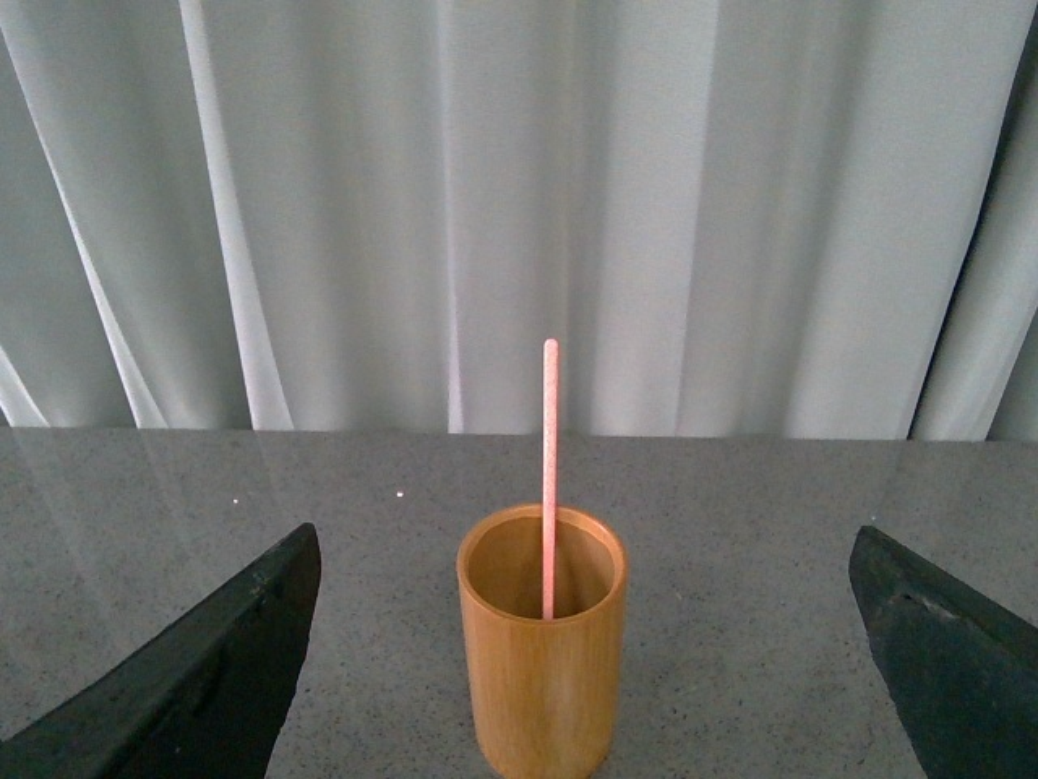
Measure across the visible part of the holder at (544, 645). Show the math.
True size: about 7.5 cm
Opposite edges: (466, 641), (620, 641)
Size in pixels = 620 - 466 = 154 px
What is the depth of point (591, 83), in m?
0.505
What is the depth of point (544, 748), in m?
0.327
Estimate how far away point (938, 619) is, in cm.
8.0
